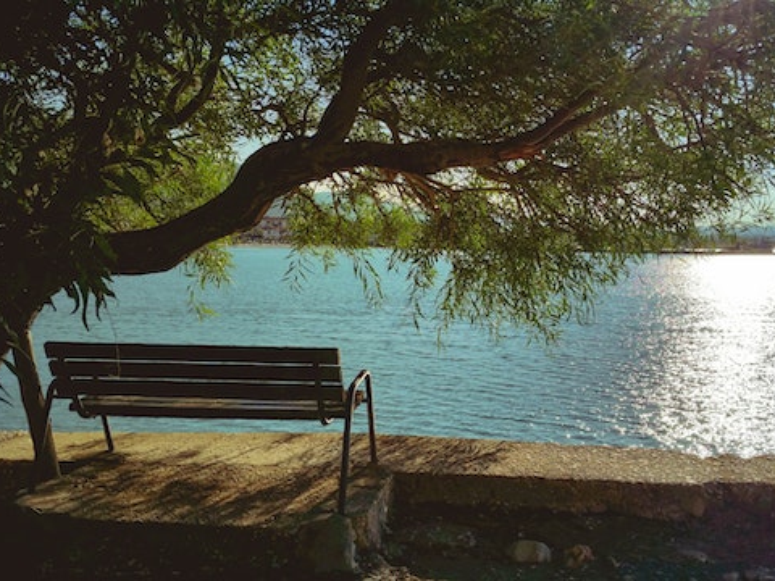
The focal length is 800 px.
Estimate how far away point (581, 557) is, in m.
4.83
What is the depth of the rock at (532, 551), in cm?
484.8
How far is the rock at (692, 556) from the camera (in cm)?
489.5
